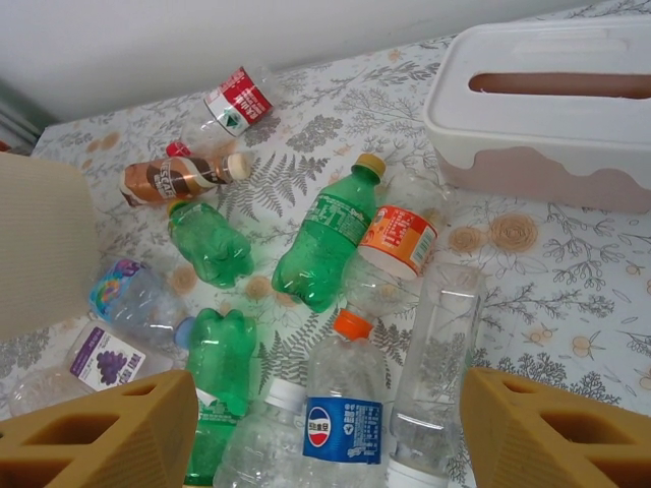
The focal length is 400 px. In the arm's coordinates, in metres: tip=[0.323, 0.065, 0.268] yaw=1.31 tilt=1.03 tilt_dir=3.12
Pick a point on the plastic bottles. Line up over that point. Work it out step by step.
Plastic bottles: at (323, 241)
Going straight down, the gripper lands at: (447, 443)
Gap right in the picture ≈ -0.082 m
Gap up in the picture ≈ 0.165 m
Picture right, in the arm's axes = (cos(yaw), sin(yaw)) = (cos(1.31), sin(1.31)) = (0.258, 0.966)
Picture up, in the arm's axes = (-sin(yaw), cos(yaw)) = (-0.966, 0.258)
Move = gap right × picture right + gap up × picture up = -0.082 × (0.258, 0.966) + 0.165 × (-0.966, 0.258) = (-0.181, -0.037) m
Goal = tip + move = (0.323, 0.065) + (-0.181, -0.037) = (0.142, 0.028) m
Distance to move = √((-0.181)² + (-0.037)²) = 0.185 m
Lined up before moving (within 0.02 m)? 0.185 ≥ 0.02, so no
